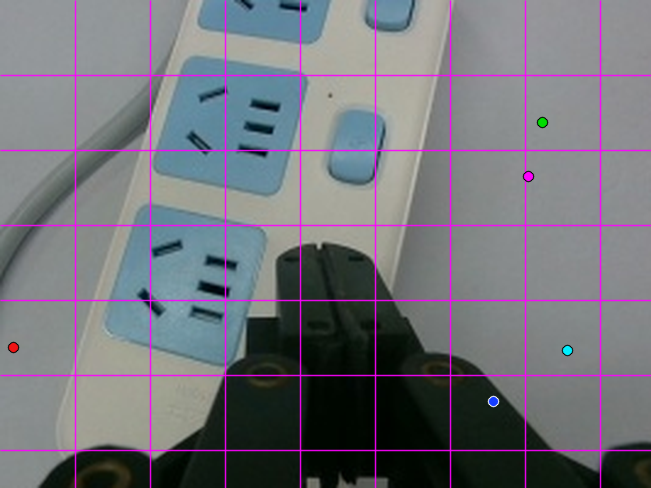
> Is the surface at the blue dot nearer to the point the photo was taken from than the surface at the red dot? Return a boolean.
True
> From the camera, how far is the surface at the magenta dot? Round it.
Looking through the camera, the surface at the magenta dot is about 16 centimeters away.
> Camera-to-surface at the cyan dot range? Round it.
The estimated depth of the surface at the cyan dot from the camera is 15 centimeters.
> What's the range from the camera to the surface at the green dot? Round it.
The surface at the green dot is at a depth of 16 centimeters.
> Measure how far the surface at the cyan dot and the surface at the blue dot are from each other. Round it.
The surface at the cyan dot and the surface at the blue dot sit about 9 centimeters from each other.
